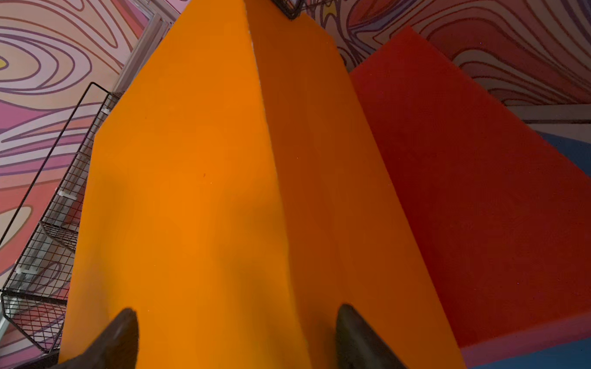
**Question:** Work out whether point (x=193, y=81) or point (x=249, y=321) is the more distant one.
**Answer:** point (x=193, y=81)

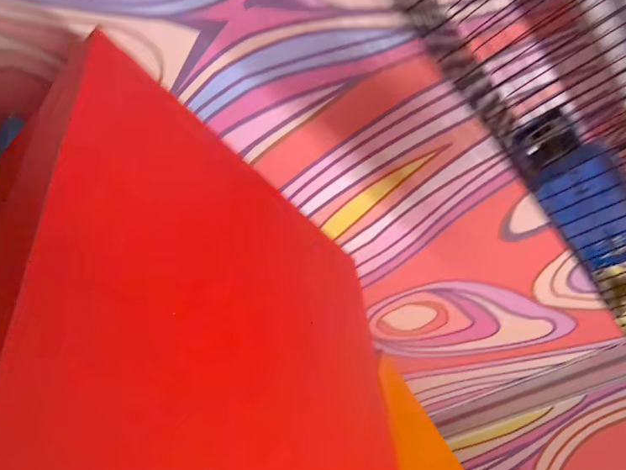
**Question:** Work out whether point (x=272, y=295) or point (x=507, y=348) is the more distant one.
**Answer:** point (x=507, y=348)

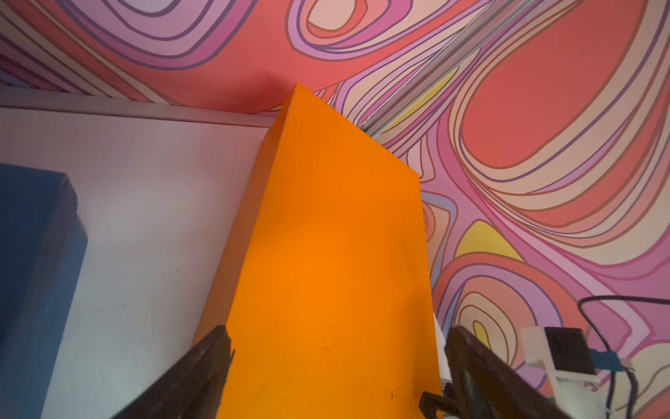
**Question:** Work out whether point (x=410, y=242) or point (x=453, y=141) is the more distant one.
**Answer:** point (x=453, y=141)

